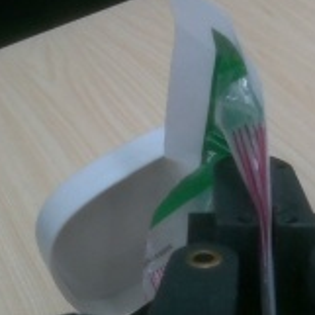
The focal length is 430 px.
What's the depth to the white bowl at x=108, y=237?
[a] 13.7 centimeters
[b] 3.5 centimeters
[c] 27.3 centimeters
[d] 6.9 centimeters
a
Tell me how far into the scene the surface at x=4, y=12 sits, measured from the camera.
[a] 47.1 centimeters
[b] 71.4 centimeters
b
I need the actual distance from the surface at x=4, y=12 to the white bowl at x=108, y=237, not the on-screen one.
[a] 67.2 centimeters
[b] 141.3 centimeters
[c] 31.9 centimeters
a
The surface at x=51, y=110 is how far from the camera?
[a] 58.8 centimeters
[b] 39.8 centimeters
b
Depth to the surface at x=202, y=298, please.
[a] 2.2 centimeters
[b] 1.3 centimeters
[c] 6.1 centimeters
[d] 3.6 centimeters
c
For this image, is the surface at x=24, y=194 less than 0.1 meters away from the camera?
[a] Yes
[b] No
b
